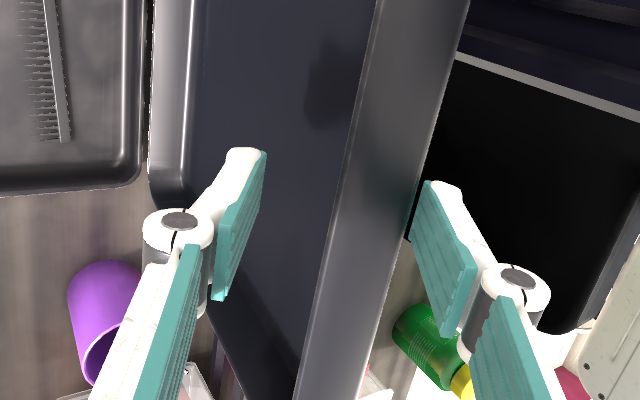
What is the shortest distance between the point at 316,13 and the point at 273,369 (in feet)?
0.60

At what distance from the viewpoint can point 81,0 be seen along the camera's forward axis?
1.283ft

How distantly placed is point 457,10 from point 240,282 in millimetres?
235

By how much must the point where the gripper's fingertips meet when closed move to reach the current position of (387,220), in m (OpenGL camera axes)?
(0.018, -0.001, -0.013)

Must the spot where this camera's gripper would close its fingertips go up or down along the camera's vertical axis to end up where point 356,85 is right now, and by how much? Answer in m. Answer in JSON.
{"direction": "up", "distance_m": 0.054}

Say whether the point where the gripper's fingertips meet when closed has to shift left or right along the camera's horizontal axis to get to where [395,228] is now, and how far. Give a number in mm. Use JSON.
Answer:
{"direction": "right", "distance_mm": 21}

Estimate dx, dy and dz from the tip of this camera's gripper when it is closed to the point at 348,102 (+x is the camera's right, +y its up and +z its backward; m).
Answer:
(0.005, 0.048, -0.047)

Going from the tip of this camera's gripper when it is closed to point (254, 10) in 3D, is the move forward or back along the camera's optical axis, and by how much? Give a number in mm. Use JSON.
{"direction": "forward", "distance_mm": 128}

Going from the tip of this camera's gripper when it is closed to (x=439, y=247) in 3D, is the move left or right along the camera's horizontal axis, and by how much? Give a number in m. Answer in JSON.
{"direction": "right", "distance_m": 0.029}

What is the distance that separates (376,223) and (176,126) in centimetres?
29.4

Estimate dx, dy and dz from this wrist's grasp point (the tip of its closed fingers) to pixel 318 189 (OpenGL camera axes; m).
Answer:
(-0.008, 0.011, -0.075)

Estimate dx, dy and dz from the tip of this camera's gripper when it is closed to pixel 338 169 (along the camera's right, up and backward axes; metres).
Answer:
(0.001, 0.020, -0.058)

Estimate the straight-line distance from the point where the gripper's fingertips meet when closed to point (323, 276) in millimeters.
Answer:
25

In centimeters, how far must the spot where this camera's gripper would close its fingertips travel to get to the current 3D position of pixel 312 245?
8.6

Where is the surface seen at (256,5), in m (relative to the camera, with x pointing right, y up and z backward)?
(-0.037, 0.113, -0.297)

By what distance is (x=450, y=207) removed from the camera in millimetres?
164

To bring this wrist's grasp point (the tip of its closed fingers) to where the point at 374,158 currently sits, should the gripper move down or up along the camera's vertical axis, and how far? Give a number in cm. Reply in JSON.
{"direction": "up", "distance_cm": 2.0}

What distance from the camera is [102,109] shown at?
43.6cm

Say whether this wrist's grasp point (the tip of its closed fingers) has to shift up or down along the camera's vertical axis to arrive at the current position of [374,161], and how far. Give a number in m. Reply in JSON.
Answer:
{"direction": "up", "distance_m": 0.019}

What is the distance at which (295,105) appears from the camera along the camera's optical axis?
262 mm
